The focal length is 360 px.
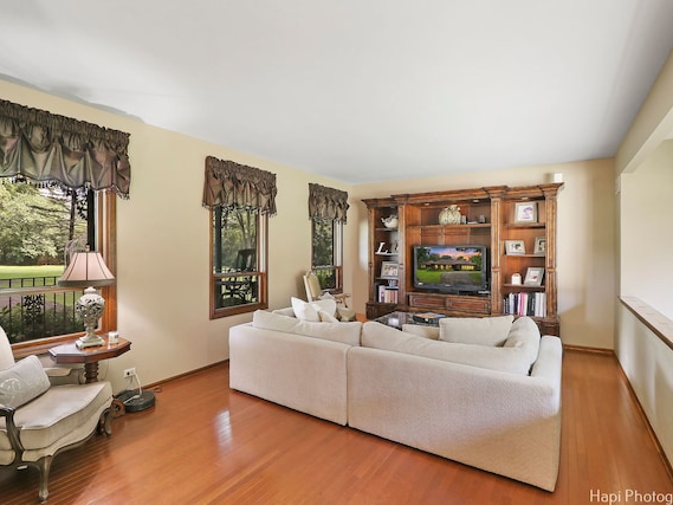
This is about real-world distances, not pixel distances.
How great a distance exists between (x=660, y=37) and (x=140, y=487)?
389cm

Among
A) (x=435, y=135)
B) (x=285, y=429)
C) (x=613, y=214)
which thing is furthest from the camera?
(x=613, y=214)

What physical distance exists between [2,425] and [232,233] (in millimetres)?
2822

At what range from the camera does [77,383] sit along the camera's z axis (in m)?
2.81

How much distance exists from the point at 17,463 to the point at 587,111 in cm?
472

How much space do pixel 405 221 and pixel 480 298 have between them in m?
1.64

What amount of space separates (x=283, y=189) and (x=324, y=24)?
10.6 ft

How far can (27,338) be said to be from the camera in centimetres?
284

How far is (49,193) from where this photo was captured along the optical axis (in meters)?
2.95

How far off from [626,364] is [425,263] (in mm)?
2734

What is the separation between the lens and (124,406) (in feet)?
9.75

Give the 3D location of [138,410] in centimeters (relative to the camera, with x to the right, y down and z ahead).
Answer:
(-166, 133, 299)

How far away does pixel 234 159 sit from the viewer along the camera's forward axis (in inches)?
172

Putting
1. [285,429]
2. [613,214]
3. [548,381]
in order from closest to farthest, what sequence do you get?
1. [548,381]
2. [285,429]
3. [613,214]

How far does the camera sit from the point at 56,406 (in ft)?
7.27

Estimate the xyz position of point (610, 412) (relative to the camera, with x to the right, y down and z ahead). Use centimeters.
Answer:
(227, 132, 299)

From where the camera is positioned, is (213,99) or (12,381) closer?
(12,381)

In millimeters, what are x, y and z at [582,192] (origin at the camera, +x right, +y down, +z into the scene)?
(3278, -804, 4803)

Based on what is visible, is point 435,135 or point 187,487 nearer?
point 187,487

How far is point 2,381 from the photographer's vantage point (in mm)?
2123

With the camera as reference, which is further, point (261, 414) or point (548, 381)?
point (261, 414)

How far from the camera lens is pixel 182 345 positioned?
378 cm

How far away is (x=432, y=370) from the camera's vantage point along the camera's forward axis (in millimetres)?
2344
